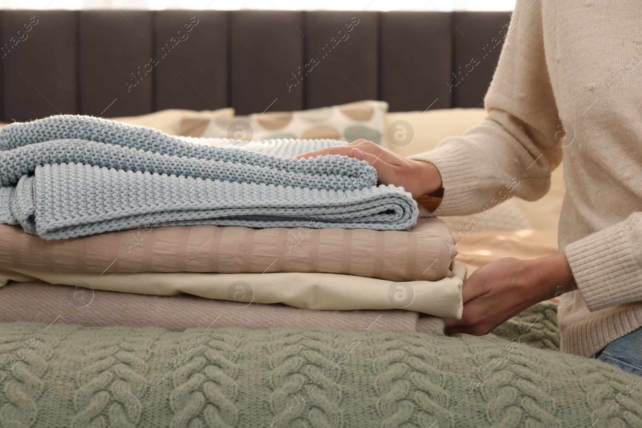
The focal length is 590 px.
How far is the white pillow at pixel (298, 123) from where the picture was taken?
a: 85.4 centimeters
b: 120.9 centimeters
b
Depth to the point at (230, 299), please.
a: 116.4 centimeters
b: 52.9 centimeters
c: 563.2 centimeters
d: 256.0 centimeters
b
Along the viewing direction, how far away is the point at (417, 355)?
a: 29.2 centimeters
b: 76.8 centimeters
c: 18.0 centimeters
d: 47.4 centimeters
d
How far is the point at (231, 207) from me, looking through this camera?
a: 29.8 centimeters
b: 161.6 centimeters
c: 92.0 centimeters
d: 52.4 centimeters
d
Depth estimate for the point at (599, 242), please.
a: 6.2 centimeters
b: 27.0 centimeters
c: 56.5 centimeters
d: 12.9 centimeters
c
